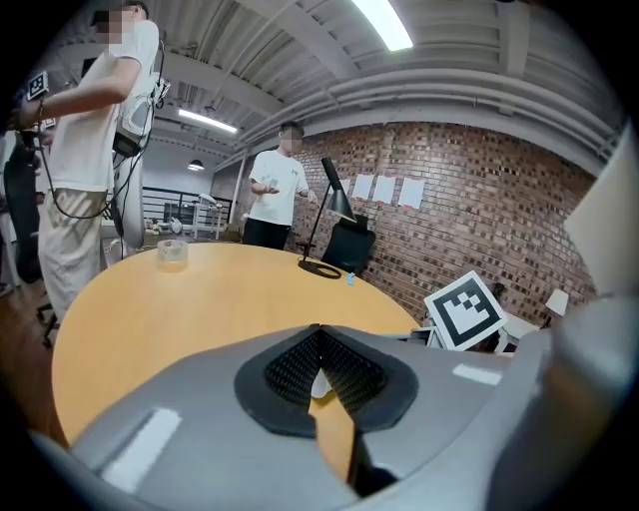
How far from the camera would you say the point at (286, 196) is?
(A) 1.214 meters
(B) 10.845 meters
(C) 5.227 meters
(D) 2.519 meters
A
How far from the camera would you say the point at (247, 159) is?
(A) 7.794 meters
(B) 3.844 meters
B
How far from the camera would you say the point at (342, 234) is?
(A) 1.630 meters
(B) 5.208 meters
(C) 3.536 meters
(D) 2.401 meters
A
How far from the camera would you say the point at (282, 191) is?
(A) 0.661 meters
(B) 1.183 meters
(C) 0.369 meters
B
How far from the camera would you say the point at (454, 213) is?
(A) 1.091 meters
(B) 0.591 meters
A
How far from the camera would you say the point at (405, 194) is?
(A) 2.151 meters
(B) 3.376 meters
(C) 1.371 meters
C
